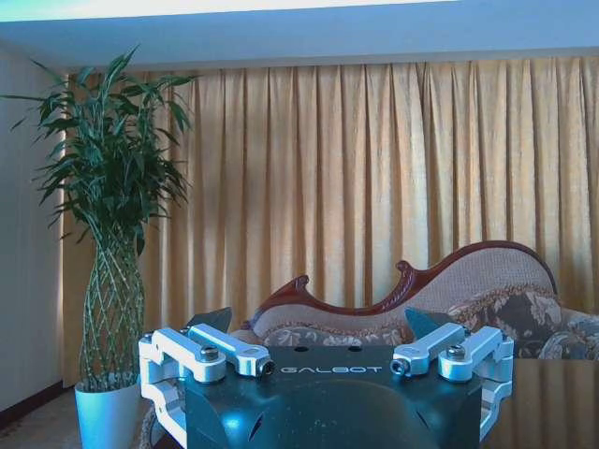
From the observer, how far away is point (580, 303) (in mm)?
2458

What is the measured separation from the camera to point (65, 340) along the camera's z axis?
2.659m

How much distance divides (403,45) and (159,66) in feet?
5.350

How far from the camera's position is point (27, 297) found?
237.9 centimetres

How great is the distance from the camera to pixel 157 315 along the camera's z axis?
2645 mm

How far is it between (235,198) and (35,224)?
1.334m

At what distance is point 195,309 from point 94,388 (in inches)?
31.79

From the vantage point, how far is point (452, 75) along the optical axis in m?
2.609

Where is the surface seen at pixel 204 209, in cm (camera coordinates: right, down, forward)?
(-69.5, -14.6, 266.8)

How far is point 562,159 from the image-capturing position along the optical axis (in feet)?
8.347

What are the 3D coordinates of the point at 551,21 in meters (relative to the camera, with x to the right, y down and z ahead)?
(1.368, -1.130, 1.992)

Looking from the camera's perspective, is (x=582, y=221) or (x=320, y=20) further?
(x=582, y=221)

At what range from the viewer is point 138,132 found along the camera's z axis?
84.25 inches

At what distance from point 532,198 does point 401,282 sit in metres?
1.263

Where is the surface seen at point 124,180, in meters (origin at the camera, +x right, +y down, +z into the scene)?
(-0.925, -0.258, 1.923)

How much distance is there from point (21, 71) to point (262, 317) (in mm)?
2193

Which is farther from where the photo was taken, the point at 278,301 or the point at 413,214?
the point at 413,214

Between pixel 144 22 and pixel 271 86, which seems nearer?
pixel 144 22

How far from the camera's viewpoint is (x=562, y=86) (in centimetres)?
256.2

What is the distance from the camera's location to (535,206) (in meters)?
2.533

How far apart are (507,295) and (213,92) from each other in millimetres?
2290
